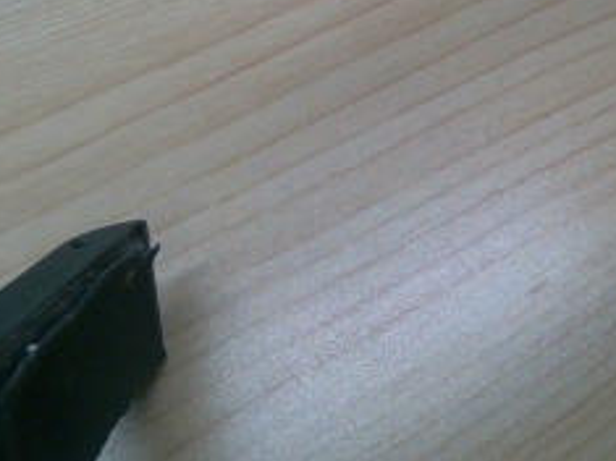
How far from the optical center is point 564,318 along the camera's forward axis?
101mm

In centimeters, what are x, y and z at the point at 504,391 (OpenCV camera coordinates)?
(3.4, 2.8, 9.7)

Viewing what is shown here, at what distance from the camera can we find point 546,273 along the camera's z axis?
0.105 meters

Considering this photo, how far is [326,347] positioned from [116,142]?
6.3 centimetres

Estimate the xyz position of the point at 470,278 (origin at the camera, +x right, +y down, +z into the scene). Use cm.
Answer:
(3.1, 0.9, 10.6)

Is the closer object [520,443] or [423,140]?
[520,443]

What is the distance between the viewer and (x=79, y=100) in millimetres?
130

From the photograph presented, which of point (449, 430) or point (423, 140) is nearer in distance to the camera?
point (449, 430)

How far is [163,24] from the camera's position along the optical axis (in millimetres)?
137

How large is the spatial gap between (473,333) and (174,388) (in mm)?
54

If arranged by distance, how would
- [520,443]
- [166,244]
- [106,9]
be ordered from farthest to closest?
1. [106,9]
2. [166,244]
3. [520,443]

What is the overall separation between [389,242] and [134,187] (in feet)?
0.174

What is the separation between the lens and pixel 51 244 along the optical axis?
0.384ft

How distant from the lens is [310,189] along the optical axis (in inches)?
4.58

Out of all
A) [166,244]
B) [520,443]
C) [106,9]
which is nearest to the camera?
[520,443]

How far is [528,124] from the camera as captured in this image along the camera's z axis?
118 millimetres

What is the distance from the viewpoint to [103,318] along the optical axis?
77mm

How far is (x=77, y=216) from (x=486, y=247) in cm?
8.1

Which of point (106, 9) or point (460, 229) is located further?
point (106, 9)

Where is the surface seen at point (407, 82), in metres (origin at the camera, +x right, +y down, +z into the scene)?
(0.022, -0.033, 0.124)

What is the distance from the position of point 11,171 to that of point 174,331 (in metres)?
0.051

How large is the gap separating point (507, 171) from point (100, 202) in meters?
0.083

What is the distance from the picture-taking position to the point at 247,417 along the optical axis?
0.100m
